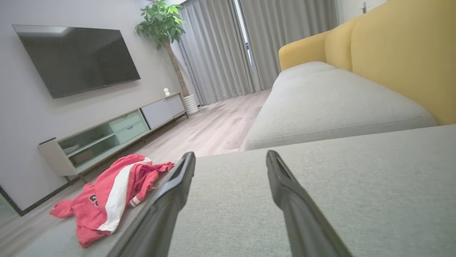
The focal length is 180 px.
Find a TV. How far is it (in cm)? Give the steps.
Pixel: (74, 53)
Edges: (70, 27), (85, 91)
Span in the image = sqrt((85 - 70)**2 + (91 - 27)**2) = 66 px
Actual span ~ 74.0 cm
Distance from the camera = focal length * actual span / span in the image = 180 * 74.0 / 66 = 201.8 cm
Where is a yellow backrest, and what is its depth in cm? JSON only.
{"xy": [392, 53], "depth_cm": 67.5}
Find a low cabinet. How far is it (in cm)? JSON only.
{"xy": [106, 139], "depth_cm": 205.5}
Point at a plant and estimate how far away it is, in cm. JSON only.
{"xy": [160, 18], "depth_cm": 270.3}
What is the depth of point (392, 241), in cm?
16.6
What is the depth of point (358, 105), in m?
0.545
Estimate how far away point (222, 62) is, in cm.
358.2
